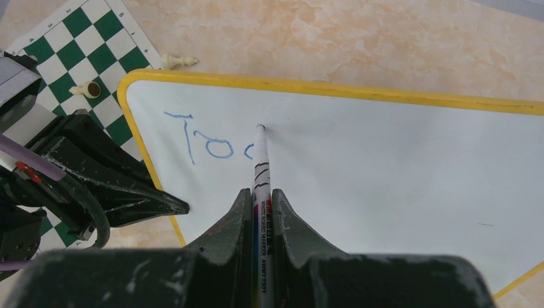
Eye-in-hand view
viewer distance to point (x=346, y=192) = 21.7 cm
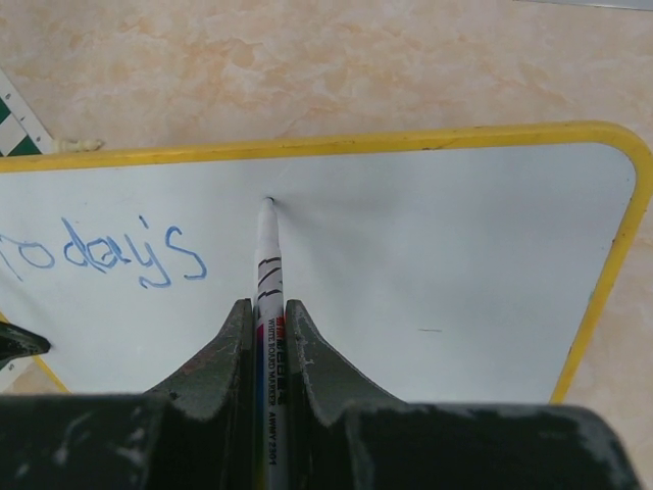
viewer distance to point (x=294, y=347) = 9.8 cm
